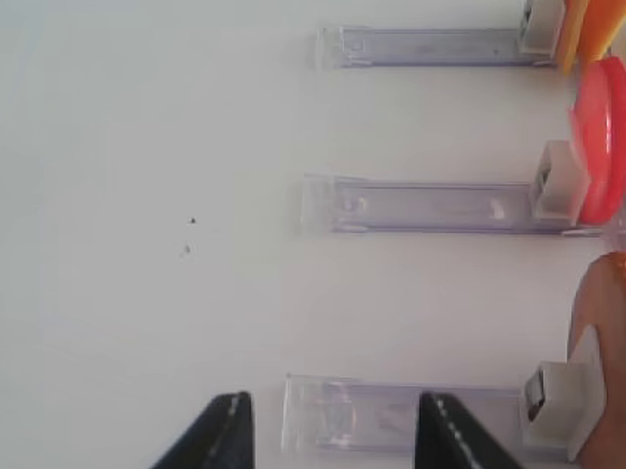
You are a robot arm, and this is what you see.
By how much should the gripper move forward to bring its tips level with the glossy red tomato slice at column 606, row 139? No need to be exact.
23 centimeters
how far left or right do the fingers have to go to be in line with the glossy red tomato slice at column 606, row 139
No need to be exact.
13 centimeters to the right
